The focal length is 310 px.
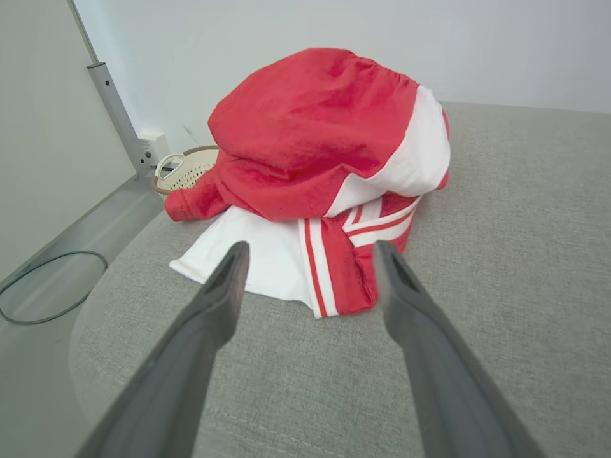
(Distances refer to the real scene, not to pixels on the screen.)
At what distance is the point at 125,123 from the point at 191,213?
2.156 ft

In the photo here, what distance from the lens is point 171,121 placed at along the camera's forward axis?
810 millimetres

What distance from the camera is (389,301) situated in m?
0.085

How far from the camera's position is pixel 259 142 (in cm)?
22.1

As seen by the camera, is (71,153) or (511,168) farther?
(71,153)

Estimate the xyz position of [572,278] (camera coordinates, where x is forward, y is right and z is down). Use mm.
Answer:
(177, 161, 30)

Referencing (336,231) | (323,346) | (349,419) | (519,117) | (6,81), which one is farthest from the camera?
(6,81)

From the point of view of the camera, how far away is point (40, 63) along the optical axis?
0.612 m

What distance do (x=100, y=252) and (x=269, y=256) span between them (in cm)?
73.3

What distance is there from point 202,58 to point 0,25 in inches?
14.50

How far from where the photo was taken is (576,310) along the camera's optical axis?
164 millimetres

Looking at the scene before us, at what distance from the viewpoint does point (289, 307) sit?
0.197 meters

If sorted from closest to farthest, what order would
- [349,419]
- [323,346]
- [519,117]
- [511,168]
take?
[349,419]
[323,346]
[511,168]
[519,117]

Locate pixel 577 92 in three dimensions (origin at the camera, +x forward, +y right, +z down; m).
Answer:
(0.503, 0.460, -0.232)

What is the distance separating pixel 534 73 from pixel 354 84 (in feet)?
1.472

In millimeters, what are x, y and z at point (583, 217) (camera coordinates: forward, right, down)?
(208, 196, -9)

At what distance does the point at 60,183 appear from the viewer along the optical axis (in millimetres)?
673

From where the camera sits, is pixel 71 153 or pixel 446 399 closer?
pixel 446 399

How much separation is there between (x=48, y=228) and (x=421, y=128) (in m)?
0.795

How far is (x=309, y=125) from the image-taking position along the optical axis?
20.8cm

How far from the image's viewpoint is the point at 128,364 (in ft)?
0.649

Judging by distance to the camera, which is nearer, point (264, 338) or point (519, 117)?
point (264, 338)

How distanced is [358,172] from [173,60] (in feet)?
2.284
